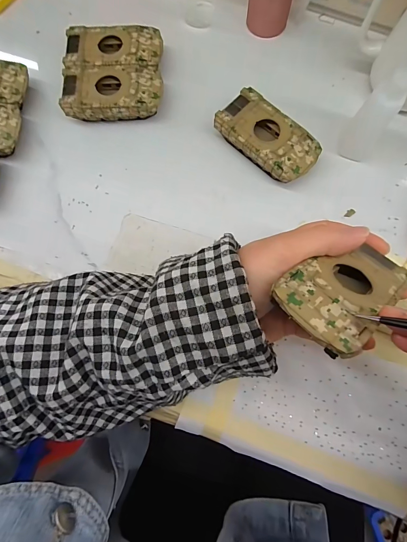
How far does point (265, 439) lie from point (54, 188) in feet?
0.971

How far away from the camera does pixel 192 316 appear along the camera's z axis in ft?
0.523

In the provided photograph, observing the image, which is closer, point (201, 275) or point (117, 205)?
point (201, 275)

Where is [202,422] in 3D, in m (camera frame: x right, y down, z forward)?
(-0.001, 0.123, 0.243)

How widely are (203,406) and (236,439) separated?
1.45 inches

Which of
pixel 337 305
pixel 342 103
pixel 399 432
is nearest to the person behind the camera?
pixel 337 305

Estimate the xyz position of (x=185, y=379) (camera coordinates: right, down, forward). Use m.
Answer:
(-0.010, 0.060, 0.166)

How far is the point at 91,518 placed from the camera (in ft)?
0.648

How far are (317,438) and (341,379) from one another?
0.164ft

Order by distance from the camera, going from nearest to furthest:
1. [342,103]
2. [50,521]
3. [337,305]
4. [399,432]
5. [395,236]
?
1. [337,305]
2. [50,521]
3. [399,432]
4. [395,236]
5. [342,103]

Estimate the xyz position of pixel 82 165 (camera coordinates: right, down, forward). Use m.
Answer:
(-0.121, -0.105, 0.298)

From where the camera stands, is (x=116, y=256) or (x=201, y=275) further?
(x=116, y=256)

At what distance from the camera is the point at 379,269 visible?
0.185 meters

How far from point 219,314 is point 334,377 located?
14.8cm

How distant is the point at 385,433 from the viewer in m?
0.235

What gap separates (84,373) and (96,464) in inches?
5.44

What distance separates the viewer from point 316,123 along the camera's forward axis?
30.2 centimetres

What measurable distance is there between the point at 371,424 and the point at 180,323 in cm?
18.8

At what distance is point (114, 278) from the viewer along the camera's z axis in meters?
0.225

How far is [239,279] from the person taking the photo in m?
0.157

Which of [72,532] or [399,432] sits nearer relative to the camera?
[72,532]

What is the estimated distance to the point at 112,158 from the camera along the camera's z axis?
0.985 ft

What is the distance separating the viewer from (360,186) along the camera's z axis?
28.8 centimetres
